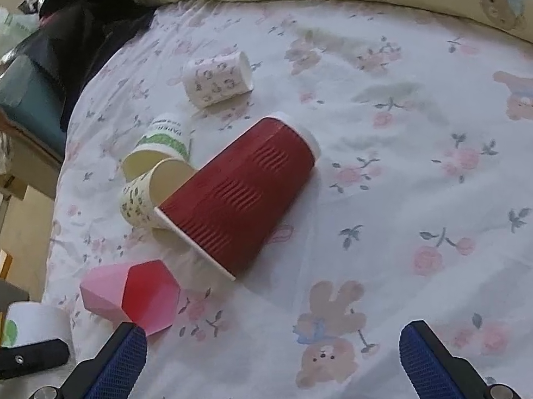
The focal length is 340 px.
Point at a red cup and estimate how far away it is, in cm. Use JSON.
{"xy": [233, 203], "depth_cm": 24.0}
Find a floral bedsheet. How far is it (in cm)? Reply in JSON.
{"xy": [490, 194], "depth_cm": 20.9}
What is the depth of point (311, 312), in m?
0.240
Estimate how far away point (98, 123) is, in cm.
52.3
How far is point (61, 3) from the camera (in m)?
0.790
